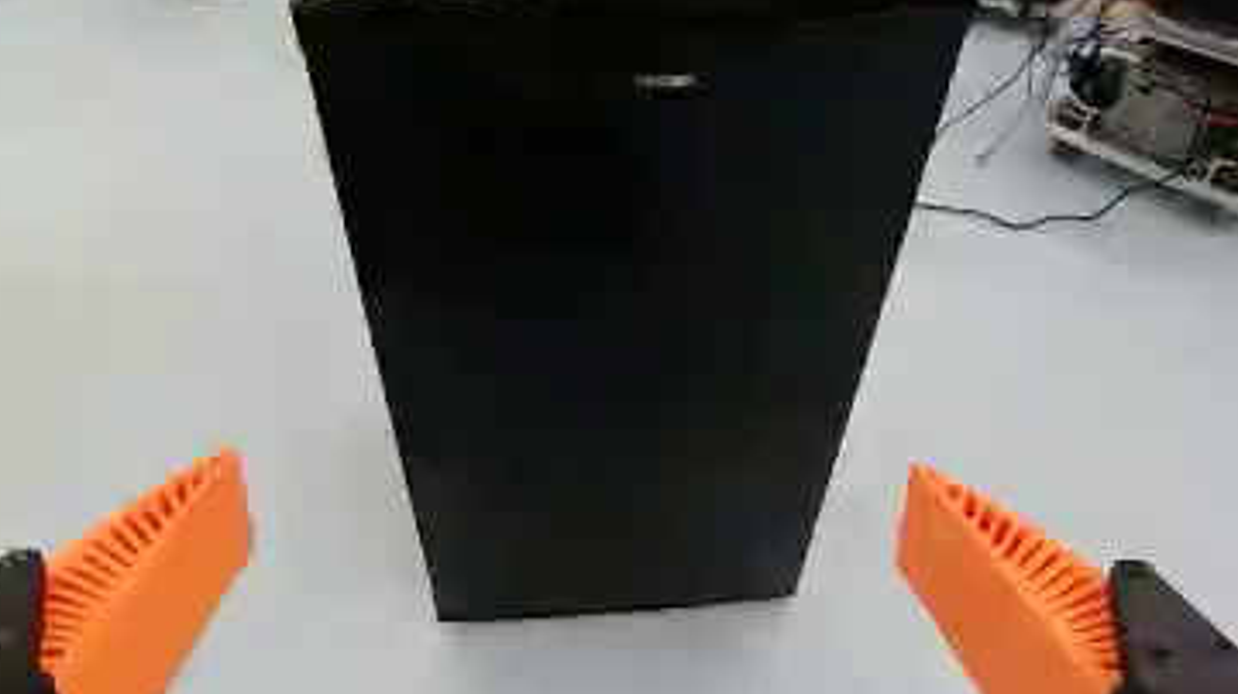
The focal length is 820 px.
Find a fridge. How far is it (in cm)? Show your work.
Location: (637, 269)
Endpoints: (347, 240), (914, 209)
Size in pixels = √((914 − 347)² + (240 − 209)²) = 568 px
Physical size ≈ 45.7 cm
Depth = focal length × physical size / size in pixels = 820 × 45.7 / 568 = 66.0 cm
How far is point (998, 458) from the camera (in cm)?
123.4
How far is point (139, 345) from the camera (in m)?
1.43
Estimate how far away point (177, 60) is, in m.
2.32
